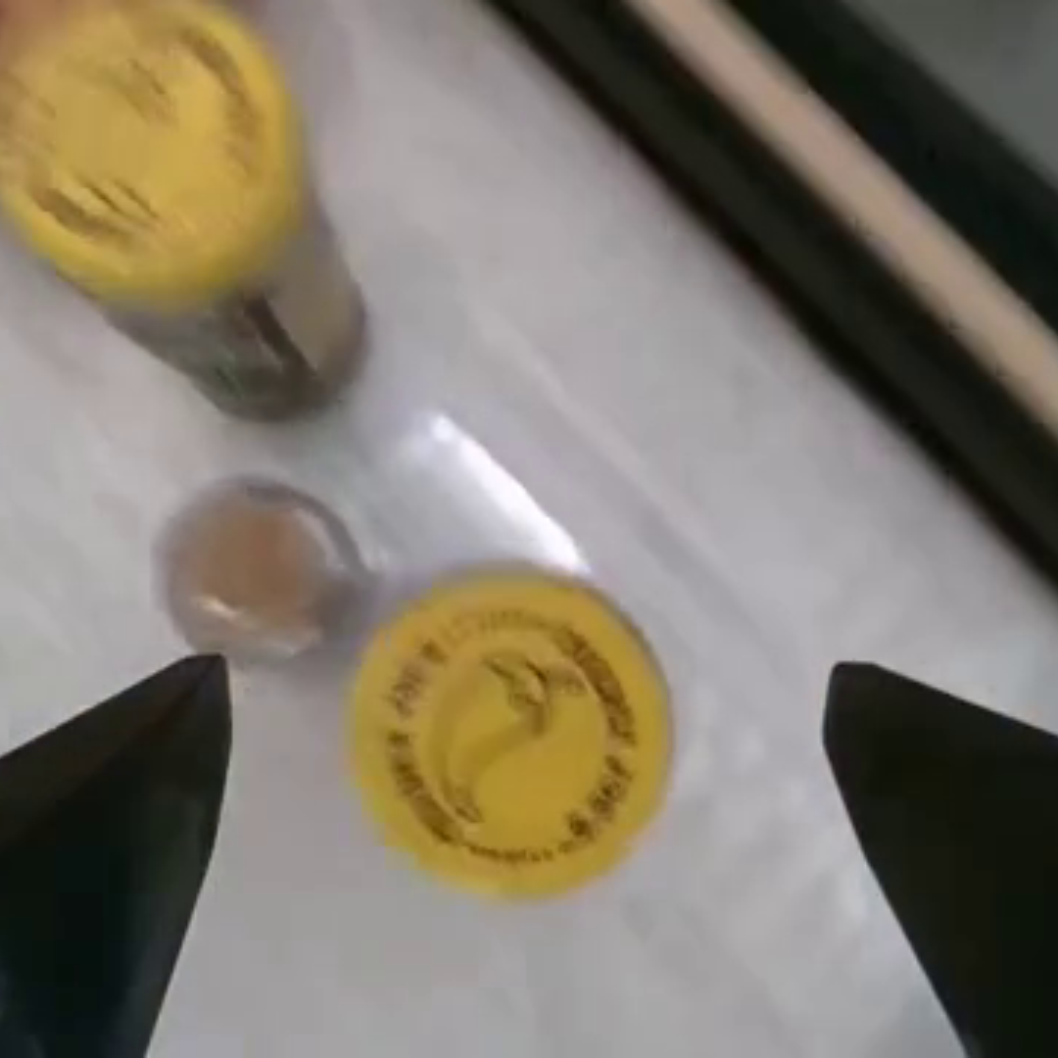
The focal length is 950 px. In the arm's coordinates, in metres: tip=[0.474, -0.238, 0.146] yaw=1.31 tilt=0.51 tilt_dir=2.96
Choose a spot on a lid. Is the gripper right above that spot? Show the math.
Lid: pixel (133, 127)
Where the gripper would land: (511, 683)
Gap right in the image ≈ -0.058 m
Gap up in the image ≈ 0.082 m
Image right, in the arm's axes = (cos(yaw), sin(yaw)) = (cos(1.31), sin(1.31)) = (0.258, 0.966)
Image up, in the arm's axes = (-sin(yaw), cos(yaw)) = (-0.966, 0.258)
Move = gap right × image right + gap up × image up = -0.058 × (0.258, 0.966) + 0.082 × (-0.966, 0.258) = (-0.094, -0.035) m
New position = tip + move = (0.474, -0.238) + (-0.094, -0.035) = (0.380, -0.273) m
Length of the move = √((-0.094)² + (-0.035)²) = 0.100 m
Lined up (within 0.02 m)? 0.100 ≥ 0.02, so no
